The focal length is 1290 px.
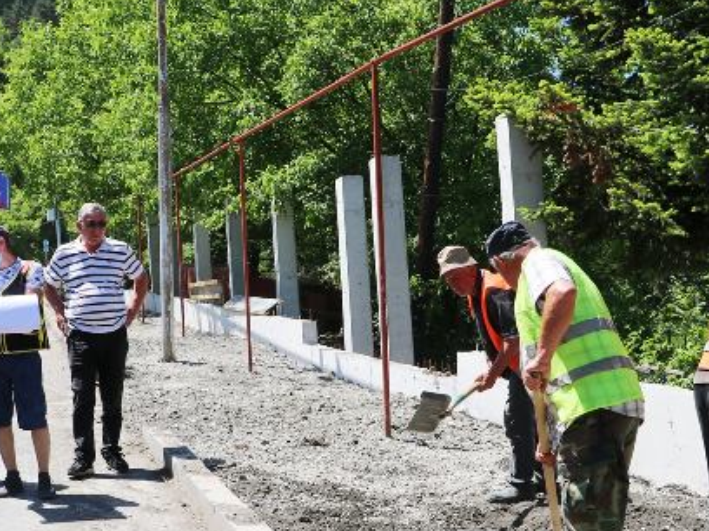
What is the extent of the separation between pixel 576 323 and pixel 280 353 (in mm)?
16935

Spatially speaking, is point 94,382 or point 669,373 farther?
point 669,373

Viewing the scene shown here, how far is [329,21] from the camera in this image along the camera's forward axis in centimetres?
2951

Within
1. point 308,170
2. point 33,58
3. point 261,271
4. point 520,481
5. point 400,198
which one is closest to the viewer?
point 520,481

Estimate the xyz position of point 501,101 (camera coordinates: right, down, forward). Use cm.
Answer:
(153, -171, 1365)

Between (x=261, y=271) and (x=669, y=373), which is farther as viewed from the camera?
(x=261, y=271)

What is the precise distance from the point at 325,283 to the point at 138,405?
70.6 feet

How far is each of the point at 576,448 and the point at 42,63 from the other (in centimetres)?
5581

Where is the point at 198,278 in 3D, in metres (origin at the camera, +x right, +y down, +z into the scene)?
(-4.40, 0.37, 36.38)

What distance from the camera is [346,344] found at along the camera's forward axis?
783 inches

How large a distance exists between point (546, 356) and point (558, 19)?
35.7ft

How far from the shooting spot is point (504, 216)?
42.6 feet

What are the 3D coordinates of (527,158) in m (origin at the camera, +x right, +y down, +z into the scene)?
(1.70, -1.05, 12.92)

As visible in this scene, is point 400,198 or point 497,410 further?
point 400,198

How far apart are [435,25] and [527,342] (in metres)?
24.4

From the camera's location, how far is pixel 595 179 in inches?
499

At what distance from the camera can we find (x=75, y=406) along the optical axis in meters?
8.94

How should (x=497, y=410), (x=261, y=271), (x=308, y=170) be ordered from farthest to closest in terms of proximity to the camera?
(x=261, y=271) > (x=308, y=170) > (x=497, y=410)

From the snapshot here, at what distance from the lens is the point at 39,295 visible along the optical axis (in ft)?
28.0

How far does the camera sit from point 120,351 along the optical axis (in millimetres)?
9030

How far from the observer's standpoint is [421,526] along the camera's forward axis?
7.29m

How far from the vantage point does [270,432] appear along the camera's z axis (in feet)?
37.5

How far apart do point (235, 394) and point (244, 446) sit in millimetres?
4188
